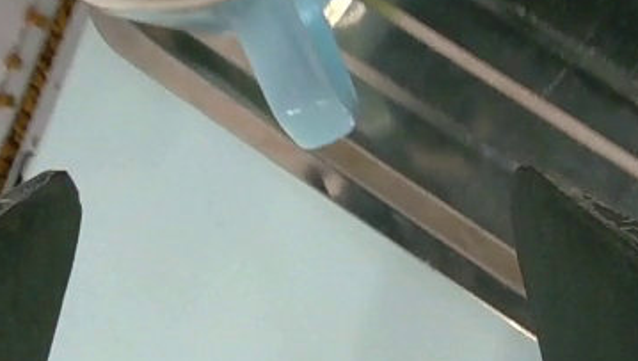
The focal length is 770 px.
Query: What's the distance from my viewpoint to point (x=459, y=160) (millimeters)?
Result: about 267 millimeters
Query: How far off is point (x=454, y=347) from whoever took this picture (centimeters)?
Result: about 27.4 centimeters
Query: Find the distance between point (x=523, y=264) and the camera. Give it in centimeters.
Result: about 14.6 centimeters
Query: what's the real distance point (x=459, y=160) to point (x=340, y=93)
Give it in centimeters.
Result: about 9.8 centimeters
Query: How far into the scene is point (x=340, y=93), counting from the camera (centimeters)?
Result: about 18.0 centimeters
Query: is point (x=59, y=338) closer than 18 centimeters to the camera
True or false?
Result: false
